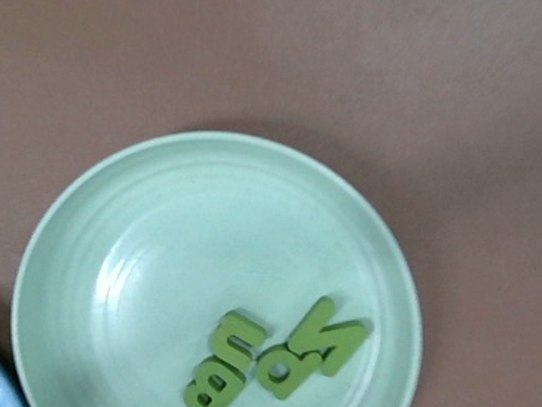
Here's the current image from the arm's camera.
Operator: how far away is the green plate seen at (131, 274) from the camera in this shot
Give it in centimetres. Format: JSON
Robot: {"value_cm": 29.5}
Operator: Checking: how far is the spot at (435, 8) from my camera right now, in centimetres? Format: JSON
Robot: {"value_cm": 27.7}
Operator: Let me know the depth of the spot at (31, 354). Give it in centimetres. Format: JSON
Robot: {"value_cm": 28.2}
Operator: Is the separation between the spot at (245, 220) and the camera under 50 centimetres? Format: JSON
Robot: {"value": true}
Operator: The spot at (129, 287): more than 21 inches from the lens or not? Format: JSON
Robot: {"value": false}
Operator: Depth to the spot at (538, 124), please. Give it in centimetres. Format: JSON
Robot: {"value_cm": 27.8}
